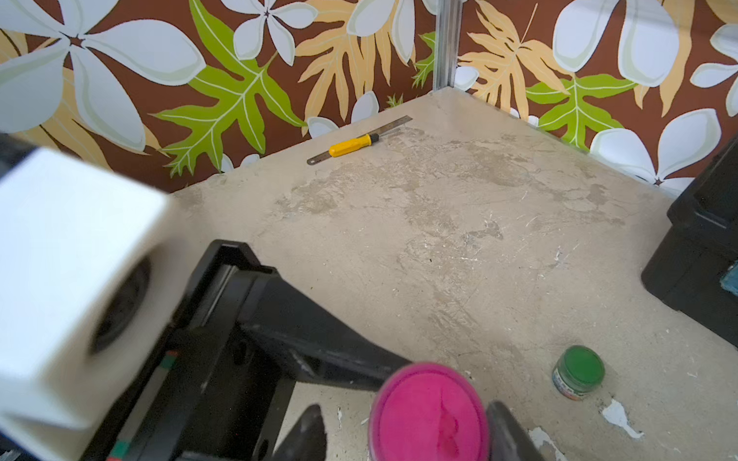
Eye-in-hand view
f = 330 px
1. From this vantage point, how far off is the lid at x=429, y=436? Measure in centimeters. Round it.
9 centimeters.
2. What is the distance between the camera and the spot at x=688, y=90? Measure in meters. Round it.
0.40 meters.
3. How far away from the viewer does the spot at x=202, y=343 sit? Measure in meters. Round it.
0.12 meters.
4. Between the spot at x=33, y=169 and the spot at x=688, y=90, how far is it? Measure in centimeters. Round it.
62 centimeters.
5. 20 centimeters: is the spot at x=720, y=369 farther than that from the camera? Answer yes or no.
Yes.
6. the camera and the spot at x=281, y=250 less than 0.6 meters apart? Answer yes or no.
Yes.
